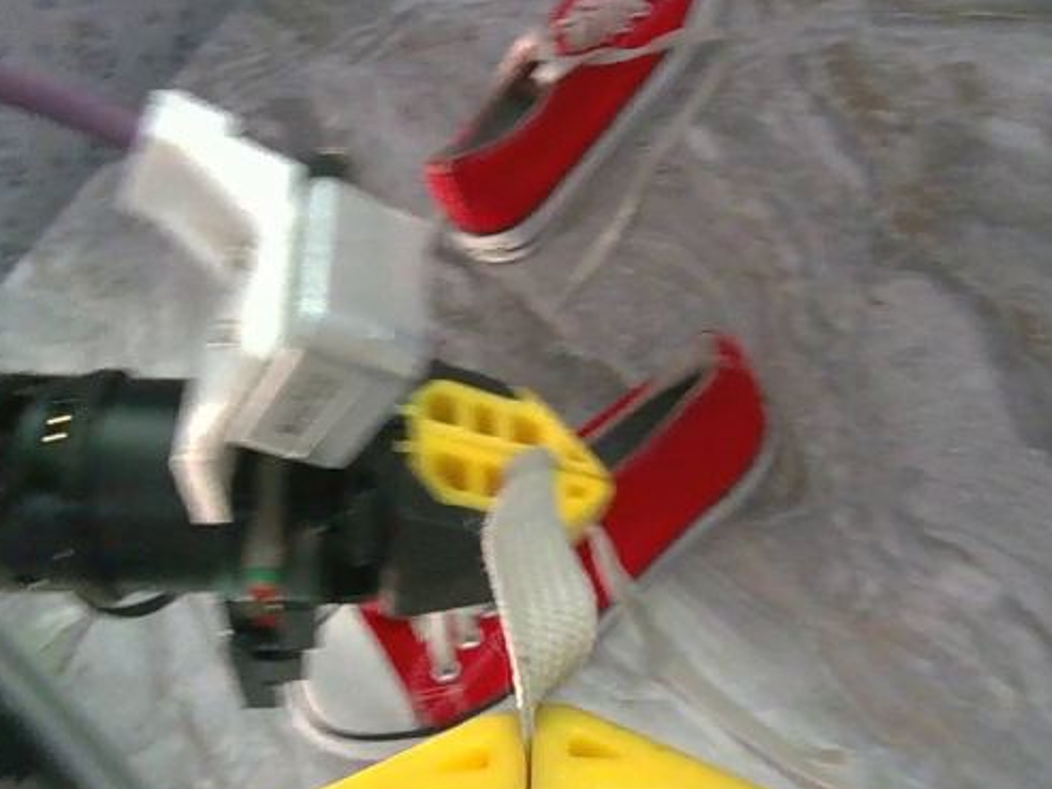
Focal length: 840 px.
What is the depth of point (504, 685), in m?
0.352
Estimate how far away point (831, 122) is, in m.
0.445
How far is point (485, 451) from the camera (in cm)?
21.7
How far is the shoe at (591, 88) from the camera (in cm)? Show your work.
True size ≈ 7.3 cm
Edges: (530, 35), (632, 123)
Size in the image = sqrt((632 - 530)^2 + (123 - 35)^2) = 135 px
Distance = focal length * true size / size in the image = 840 * 7.3 / 135 = 45.4 cm
